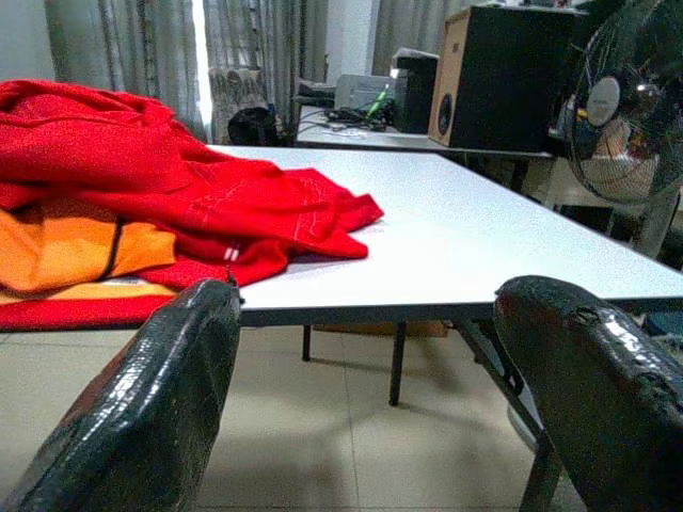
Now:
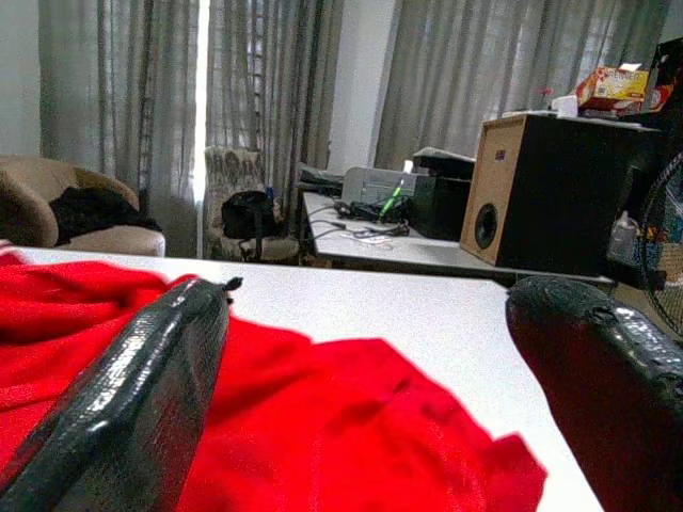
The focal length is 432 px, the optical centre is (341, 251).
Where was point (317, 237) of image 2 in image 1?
[300, 132]
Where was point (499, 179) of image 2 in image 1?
[454, 70]
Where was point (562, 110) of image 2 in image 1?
[509, 1]
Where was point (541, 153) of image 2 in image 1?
[485, 41]
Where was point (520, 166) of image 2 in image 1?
[467, 56]
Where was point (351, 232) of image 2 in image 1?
[331, 128]
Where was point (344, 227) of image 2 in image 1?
[327, 126]
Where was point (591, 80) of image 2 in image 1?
out of view
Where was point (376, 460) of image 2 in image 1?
[272, 188]
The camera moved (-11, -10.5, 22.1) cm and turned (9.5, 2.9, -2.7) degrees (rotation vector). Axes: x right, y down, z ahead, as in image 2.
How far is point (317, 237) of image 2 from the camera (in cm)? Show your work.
Same point in image 1: (300, 132)
Lens distortion: small
Corrected for the turn = (300, 132) rotated by (-9.5, -2.9, 2.7) degrees = (283, 204)
Parallax in x = 283 - 317 = -34 px
Pixels from centre = 283 - 341 = -58 px
Depth = (focal length * move right - pixels from centre * move ahead) / parallax = (432 * (-11) - (-58) * 22.1) / (-34) = (-4752 - (-1281.8)) / (-34) = -3470.2 / (-34) = 102.1 cm
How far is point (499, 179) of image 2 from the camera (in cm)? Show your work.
Same point in image 1: (454, 70)
Lens distortion: small
Corrected for the turn = (454, 70) rotated by (-9.5, -2.9, 2.7) degrees = (432, 156)
Parallax in x = 432 - 499 = -67 px
Pixels from centre = 432 - 341 = 91 px
Depth = (focal length * move right - pixels from centre * move ahead) / parallax = (432 * (-11) - 91 * 22.1) / (-67) = (-4752 - 2011.1) / (-67) = -6763.1 / (-67) = 100.9 cm
